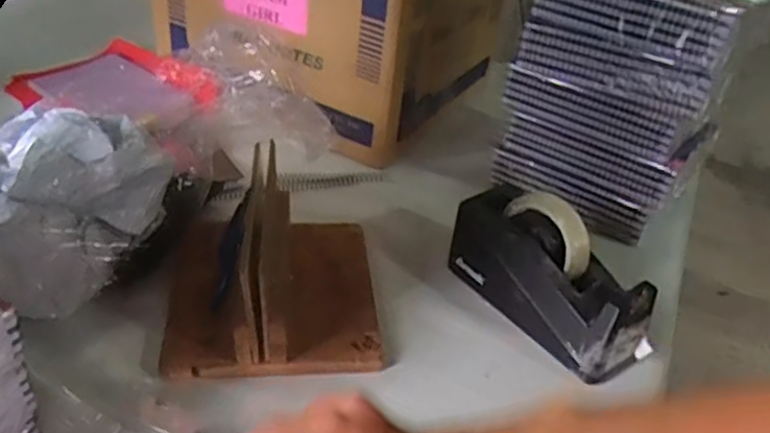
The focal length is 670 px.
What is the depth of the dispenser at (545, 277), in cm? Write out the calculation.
Opposite edges: (463, 200), (648, 355)
Real size ≈ 23.4 cm
Size in pixels = √((648 − 463)² + (355 − 200)²) = 241 px
Depth = focal length × real size ÷ size in pixels = 670 × 23.4 ÷ 241 = 65.1 cm
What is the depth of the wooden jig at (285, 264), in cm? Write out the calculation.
Opposite edges: (272, 141), (272, 375)
Real size ≈ 23.5 cm
Size in pixels = 375 − 141 = 234 px
Depth = focal length × real size ÷ size in pixels = 670 × 23.5 ÷ 234 = 67.3 cm
